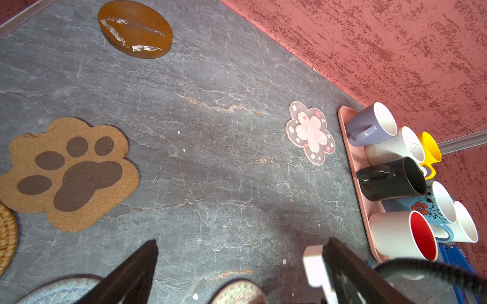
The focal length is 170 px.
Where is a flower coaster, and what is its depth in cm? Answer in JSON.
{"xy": [307, 132], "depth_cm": 40.7}
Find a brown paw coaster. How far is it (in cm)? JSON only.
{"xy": [71, 176], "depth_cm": 19.6}
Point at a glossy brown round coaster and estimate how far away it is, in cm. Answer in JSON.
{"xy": [136, 30], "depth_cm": 29.0}
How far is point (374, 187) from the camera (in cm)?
39.5
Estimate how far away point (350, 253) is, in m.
0.078
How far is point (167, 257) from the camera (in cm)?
21.4
